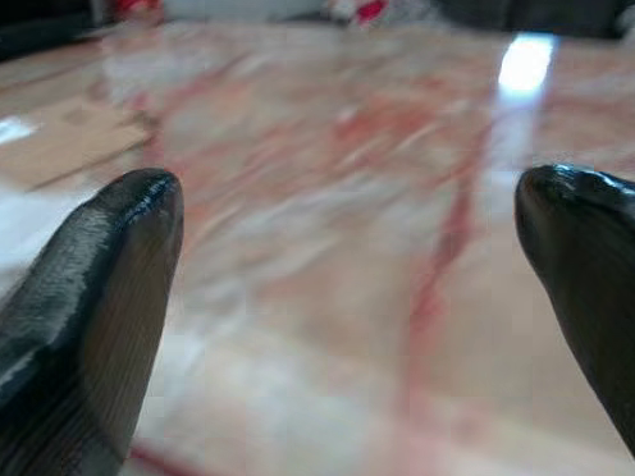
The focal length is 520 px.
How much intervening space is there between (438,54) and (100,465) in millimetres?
844

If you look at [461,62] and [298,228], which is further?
[461,62]

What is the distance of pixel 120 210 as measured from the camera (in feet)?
0.24

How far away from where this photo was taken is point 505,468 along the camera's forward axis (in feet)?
0.65

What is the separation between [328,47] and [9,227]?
2.087ft

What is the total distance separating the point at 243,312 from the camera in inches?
10.58

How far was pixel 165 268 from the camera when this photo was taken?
89 millimetres

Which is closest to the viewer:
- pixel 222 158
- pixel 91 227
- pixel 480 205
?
pixel 91 227

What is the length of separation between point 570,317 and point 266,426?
0.15 metres

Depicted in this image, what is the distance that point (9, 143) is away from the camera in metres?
0.43

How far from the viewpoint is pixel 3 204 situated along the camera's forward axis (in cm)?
35.8

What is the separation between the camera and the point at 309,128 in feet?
1.63

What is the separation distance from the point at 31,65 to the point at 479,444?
33.81 inches

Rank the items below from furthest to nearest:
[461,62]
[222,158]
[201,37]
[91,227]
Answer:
[201,37] → [461,62] → [222,158] → [91,227]

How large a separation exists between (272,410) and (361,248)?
0.426 ft

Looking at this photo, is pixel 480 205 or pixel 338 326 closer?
pixel 338 326

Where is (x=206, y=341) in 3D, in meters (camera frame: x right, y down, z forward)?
(-0.054, 0.050, 0.250)

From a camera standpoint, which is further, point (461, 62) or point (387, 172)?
point (461, 62)

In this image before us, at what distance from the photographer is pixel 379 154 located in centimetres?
44.2

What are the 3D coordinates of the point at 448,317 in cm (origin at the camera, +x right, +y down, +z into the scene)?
(6.5, 4.0, 26.8)

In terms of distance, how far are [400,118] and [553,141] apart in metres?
0.14

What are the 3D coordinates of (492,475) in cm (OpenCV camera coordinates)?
(6.3, 8.5, 19.6)

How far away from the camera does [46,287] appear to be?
5.9 cm
